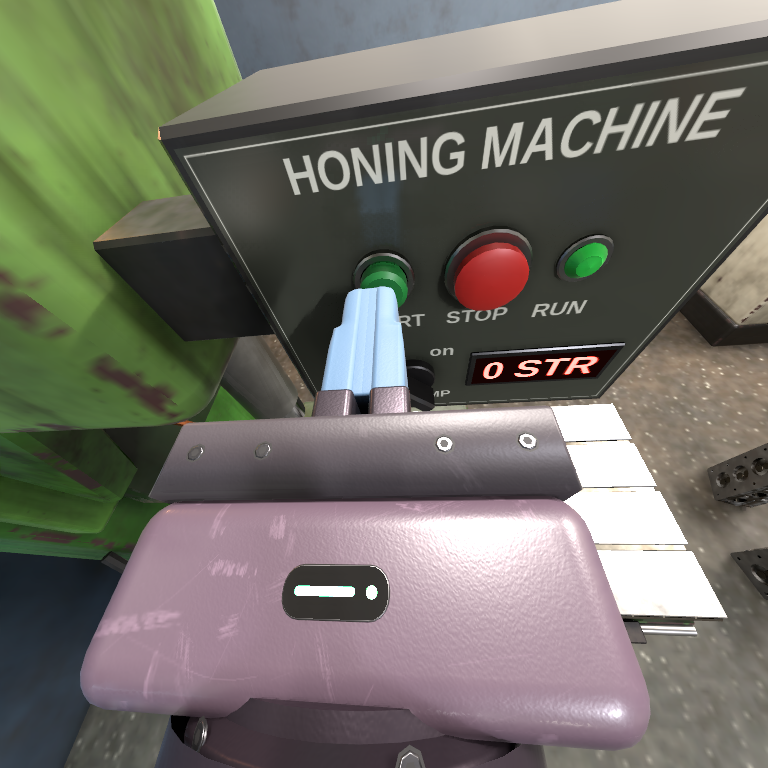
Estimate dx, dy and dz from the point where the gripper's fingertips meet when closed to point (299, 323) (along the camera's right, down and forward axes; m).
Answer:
(-0.049, -0.010, 0.047)

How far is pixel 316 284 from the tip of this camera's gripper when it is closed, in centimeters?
4.8

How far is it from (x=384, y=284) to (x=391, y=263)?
0.013 m

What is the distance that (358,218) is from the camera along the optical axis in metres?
0.124

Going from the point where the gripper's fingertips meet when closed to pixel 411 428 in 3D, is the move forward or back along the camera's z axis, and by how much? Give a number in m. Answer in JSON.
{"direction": "back", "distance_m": 0.062}

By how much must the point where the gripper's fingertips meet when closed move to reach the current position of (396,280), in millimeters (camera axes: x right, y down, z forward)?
(9, -21, 5)

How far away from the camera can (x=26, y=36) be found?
0.136m

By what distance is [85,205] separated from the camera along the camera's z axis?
15.7cm

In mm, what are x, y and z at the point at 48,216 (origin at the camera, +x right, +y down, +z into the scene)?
(-168, -84, 140)

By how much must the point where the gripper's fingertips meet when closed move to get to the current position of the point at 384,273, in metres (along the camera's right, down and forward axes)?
(0.004, -0.024, 0.003)

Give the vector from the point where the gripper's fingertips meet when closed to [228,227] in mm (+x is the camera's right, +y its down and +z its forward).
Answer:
(-68, -44, 0)

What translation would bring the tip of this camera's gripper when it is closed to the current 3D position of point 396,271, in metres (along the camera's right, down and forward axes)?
(0.009, -0.026, 0.006)

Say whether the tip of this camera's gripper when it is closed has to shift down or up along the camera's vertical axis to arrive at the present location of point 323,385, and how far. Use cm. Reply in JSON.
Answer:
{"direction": "down", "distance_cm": 2.8}

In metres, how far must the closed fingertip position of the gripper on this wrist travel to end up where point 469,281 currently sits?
0.048

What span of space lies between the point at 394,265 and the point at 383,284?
0.037ft

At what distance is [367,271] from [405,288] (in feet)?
0.066

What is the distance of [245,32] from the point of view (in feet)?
7.325

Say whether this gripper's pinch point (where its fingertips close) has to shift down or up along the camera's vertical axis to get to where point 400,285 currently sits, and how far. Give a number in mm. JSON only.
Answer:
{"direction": "up", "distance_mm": 19}

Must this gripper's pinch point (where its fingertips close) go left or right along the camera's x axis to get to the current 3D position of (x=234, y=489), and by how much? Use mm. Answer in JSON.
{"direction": "left", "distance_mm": 30}

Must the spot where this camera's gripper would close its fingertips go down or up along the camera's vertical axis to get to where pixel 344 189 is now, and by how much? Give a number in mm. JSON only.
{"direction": "up", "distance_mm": 52}
